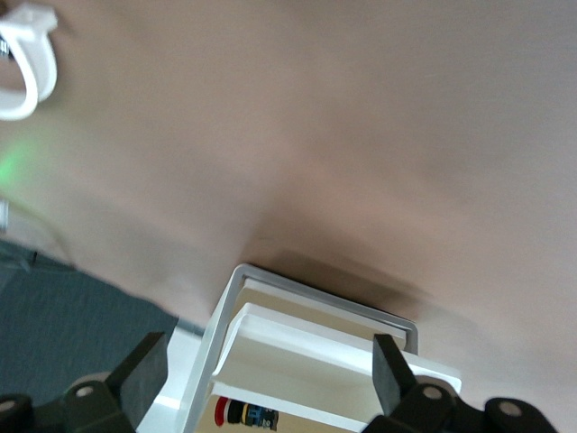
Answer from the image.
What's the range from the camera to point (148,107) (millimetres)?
275 millimeters

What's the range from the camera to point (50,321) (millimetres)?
2438 millimeters

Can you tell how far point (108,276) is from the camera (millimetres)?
696 millimeters

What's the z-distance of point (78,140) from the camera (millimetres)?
334 millimeters

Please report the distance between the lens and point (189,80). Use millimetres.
242 millimeters

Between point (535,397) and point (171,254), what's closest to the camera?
point (171,254)

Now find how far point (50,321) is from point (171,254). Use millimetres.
2537 millimeters

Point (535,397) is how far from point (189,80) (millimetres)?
847 millimeters

